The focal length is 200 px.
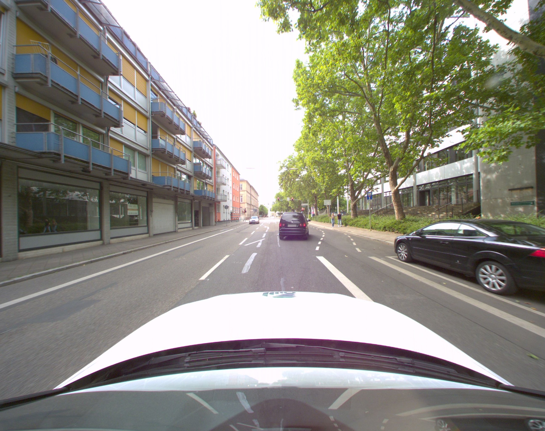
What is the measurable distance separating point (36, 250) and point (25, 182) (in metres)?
2.75

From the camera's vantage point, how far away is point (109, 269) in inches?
251

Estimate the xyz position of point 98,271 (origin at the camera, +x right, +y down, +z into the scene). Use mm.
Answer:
(-5517, 1732, 6311)

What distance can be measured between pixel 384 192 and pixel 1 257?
3684cm

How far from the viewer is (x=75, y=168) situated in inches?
338

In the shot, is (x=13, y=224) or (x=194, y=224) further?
(x=194, y=224)

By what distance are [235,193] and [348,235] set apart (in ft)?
120

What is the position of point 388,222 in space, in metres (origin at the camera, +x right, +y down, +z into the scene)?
(8.31, 0.60, 15.11)

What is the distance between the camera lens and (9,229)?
23.2ft

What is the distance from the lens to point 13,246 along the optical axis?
7163 mm

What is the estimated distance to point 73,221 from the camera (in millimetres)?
14955

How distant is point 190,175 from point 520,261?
24.0 metres

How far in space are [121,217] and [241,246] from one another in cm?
1111

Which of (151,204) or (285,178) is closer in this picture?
(151,204)

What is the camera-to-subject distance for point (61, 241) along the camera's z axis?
29.2ft

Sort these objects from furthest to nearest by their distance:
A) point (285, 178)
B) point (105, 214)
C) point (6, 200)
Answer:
point (285, 178)
point (105, 214)
point (6, 200)

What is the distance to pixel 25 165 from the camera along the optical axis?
7.53m

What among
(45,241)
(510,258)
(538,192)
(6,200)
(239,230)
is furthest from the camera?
(239,230)

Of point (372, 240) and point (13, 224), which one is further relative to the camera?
point (372, 240)

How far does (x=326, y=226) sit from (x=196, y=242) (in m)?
17.0

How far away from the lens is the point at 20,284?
5.24 metres

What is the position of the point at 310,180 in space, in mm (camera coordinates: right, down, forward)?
(6973, -6764, 41243)

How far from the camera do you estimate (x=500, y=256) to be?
151 inches
